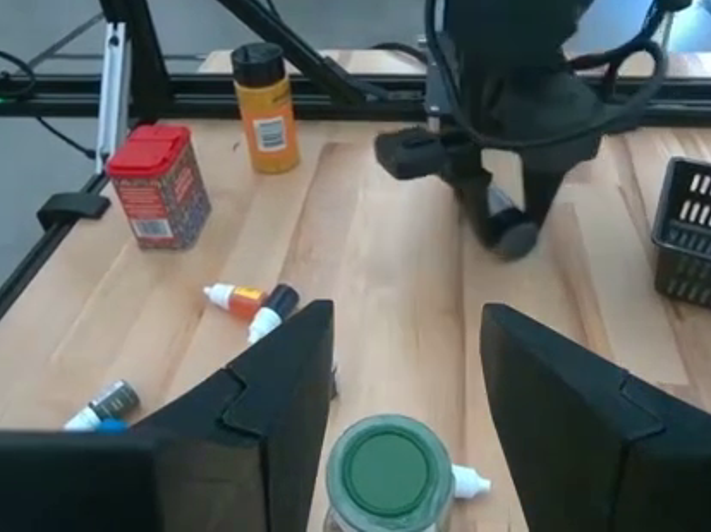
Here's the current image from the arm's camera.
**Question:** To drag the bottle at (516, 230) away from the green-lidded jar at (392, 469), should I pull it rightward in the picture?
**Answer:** Yes

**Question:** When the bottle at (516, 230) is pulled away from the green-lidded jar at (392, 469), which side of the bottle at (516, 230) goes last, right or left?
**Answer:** Left

